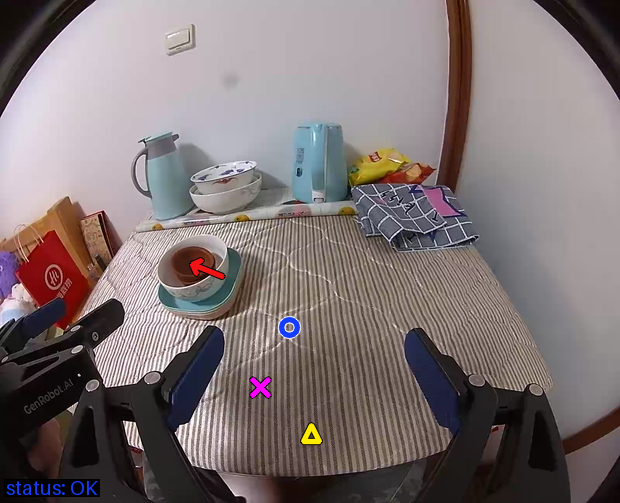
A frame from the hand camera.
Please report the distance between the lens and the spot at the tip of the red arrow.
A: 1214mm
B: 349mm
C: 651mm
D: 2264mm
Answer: B
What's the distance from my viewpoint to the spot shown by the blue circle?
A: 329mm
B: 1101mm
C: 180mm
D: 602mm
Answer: A
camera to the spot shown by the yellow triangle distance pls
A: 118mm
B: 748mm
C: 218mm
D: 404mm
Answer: C
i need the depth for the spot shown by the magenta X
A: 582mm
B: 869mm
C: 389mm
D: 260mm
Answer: D
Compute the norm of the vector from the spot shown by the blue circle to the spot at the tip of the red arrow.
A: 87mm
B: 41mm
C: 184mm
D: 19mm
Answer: C
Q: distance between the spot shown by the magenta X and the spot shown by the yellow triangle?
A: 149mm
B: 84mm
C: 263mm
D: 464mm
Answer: B
